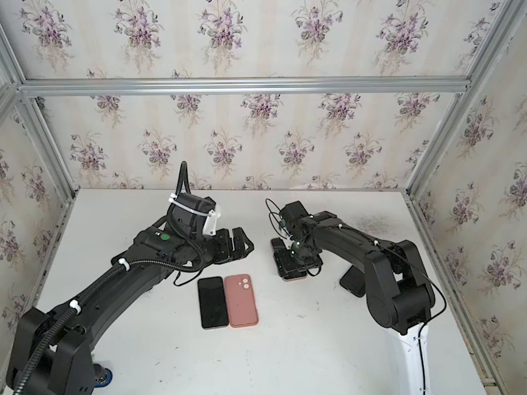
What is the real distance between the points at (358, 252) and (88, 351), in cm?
46.0
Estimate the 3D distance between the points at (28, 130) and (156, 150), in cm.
36.8
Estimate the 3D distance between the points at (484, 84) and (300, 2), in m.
0.54
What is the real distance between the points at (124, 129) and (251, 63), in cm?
43.8
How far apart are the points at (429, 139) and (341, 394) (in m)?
0.82
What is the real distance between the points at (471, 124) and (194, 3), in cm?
81.9
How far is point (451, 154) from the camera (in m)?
1.11
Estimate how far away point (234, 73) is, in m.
1.01
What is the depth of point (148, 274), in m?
0.55
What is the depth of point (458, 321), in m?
0.96
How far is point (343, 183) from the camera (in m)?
1.28
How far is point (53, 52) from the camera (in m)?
0.96
